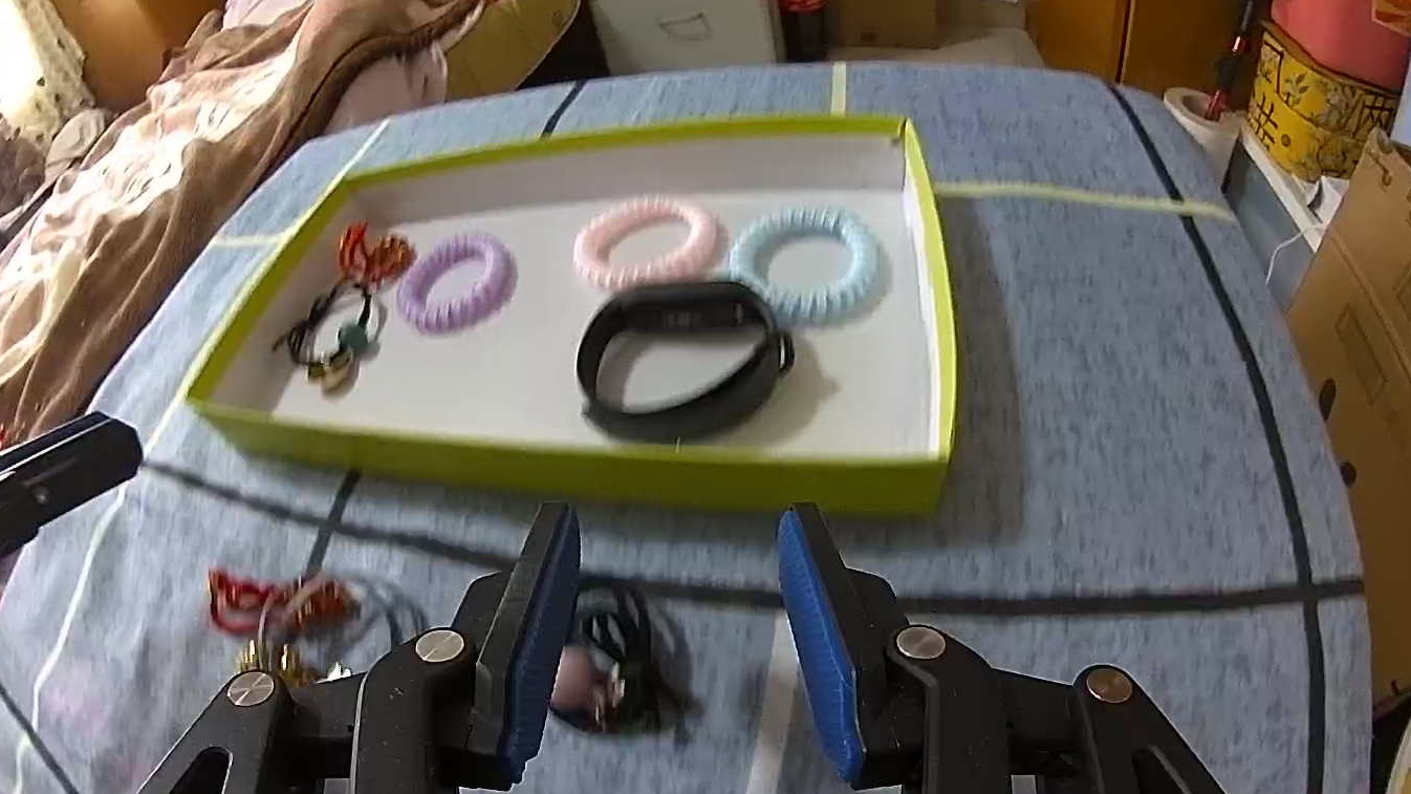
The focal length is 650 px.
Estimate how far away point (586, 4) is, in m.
1.23
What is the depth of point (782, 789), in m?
0.12
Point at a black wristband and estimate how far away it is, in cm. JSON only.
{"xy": [687, 306], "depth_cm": 20.5}
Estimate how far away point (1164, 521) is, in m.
0.14
